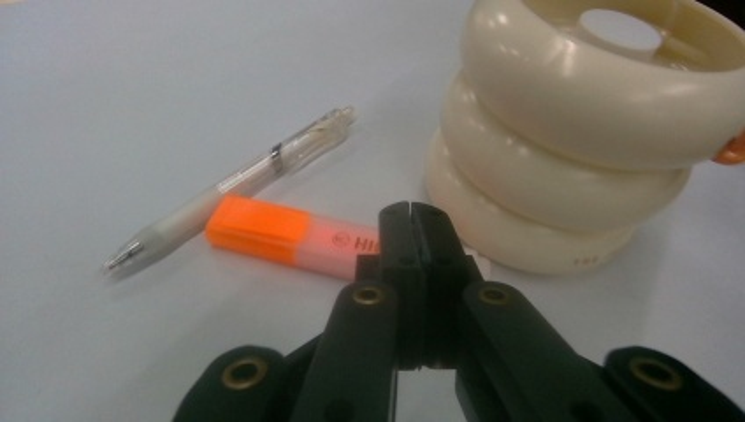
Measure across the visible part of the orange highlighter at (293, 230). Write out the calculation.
Actual size ≈ 2.4 cm
Edge pixels: (285, 265), (298, 210)
Size in the image = sqrt((298 - 285)^2 + (265 - 210)^2) = 57 px
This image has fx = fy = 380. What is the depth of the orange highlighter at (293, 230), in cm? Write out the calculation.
Distance = focal length * actual size / size in the image = 380 * 2.4 / 57 = 16.0 cm
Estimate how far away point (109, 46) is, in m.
0.253
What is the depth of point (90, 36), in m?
0.257
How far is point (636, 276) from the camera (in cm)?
18.5
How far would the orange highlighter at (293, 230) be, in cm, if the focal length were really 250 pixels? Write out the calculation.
Distance = focal length * actual size / size in the image = 250 * 2.4 / 57 = 10.5 cm
